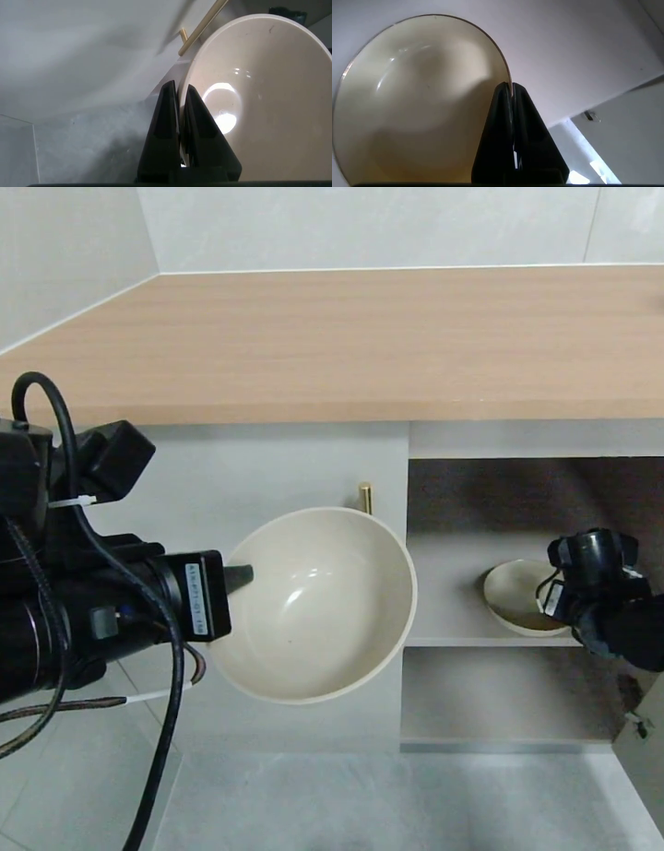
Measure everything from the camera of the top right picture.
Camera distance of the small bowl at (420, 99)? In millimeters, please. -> About 152 millimeters from the camera.
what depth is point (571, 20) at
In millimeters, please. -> The depth is 150 millimeters.
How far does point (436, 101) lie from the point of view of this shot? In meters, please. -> Depth: 0.150 meters.
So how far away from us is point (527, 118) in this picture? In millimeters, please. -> Point (527, 118) sits about 85 millimeters away.
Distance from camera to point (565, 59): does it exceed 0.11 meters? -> Yes
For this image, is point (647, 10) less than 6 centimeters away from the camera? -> No
